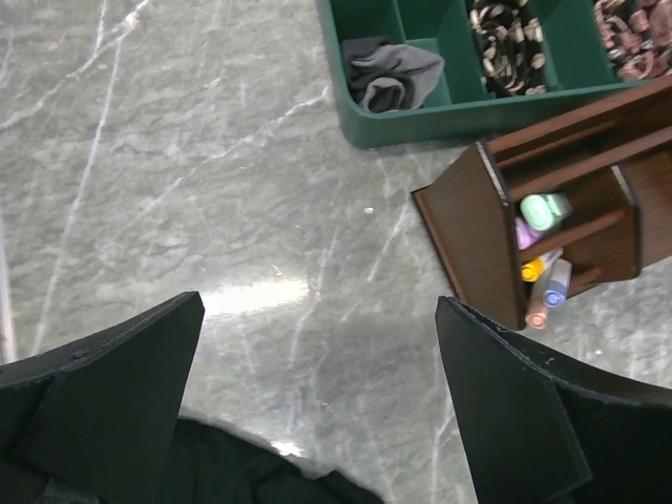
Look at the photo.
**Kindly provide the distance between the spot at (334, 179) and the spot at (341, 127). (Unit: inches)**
~2.0 inches

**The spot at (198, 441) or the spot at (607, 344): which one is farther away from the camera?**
That's the spot at (607, 344).

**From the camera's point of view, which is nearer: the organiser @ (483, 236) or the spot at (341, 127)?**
Going with the organiser @ (483, 236).

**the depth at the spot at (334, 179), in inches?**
Around 15.4 inches.

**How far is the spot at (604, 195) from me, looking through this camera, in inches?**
12.0 inches.

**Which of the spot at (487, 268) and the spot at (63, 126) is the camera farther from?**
Farther: the spot at (63, 126)

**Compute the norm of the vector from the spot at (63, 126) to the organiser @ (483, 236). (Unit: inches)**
Around 15.0 inches.

